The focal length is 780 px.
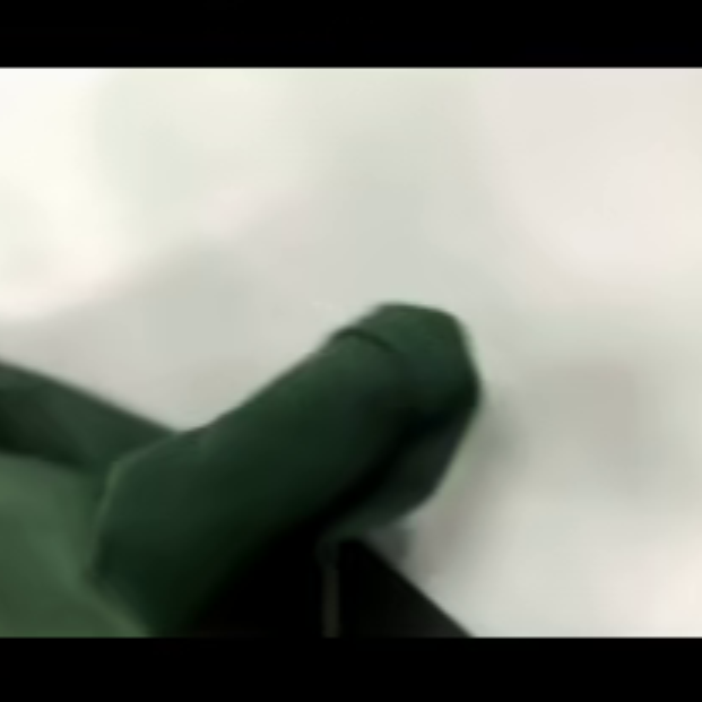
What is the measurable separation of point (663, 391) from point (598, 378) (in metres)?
0.013

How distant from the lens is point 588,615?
17.8 centimetres

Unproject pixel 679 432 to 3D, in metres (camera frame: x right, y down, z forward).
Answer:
(0.064, 0.016, 0.155)

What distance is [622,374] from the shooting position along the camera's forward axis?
0.159m

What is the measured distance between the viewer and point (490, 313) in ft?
0.566

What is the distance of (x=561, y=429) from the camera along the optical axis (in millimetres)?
170

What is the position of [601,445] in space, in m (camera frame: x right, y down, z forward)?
(0.053, 0.020, 0.165)

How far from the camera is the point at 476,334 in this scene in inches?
6.92

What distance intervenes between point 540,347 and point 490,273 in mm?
19

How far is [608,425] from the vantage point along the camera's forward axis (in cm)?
16.3

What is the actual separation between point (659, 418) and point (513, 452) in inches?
1.34

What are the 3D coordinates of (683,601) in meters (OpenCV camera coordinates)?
(0.069, 0.052, 0.163)

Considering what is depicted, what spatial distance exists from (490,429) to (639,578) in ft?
0.147

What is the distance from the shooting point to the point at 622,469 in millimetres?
164

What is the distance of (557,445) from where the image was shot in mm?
172

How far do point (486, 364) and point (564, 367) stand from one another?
1.8 centimetres

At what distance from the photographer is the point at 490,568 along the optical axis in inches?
7.53
